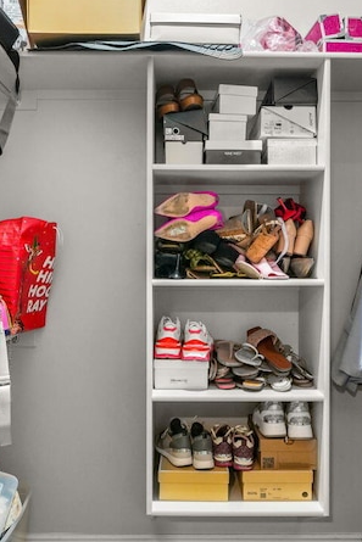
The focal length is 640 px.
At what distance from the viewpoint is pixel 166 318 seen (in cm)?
240

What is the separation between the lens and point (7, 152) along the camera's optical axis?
2505 millimetres

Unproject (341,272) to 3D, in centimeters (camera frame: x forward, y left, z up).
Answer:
(256, -64, 0)

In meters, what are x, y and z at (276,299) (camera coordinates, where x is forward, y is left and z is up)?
(2.56, -0.38, -0.11)

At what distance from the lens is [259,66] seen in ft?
7.28

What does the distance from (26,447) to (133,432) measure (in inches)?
16.9

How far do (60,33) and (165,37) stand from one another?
0.34 metres

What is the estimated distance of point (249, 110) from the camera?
2252mm

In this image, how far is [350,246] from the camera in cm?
255

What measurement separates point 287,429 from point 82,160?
130 cm

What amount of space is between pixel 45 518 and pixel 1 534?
57 cm

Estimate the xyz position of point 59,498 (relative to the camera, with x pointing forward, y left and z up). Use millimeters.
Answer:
(2554, 484, -904)

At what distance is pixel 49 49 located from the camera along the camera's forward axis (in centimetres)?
207

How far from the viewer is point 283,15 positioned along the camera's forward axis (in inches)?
98.3

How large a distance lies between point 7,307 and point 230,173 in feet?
3.01

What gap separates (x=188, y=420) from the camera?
2.59 metres

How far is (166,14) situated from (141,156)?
60 centimetres

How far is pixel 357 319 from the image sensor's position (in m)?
2.35
